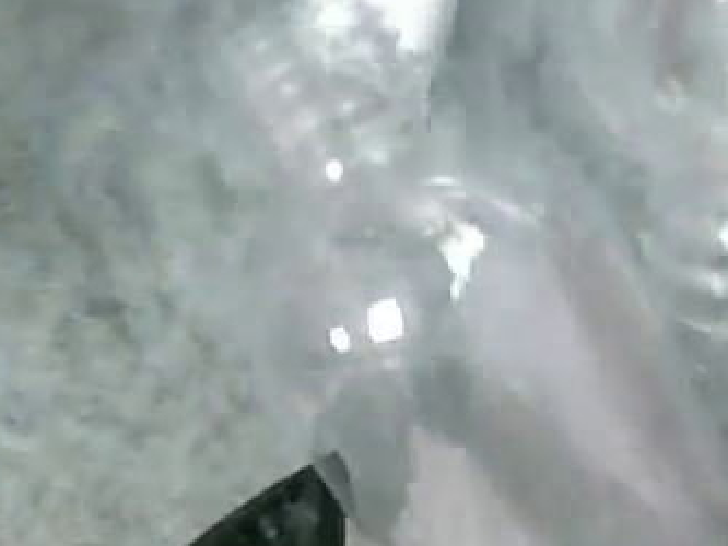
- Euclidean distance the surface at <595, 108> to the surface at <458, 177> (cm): 2
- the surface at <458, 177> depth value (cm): 13
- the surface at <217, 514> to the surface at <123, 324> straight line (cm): 3
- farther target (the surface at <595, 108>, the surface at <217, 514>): surface at <217, 514>
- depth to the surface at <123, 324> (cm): 14
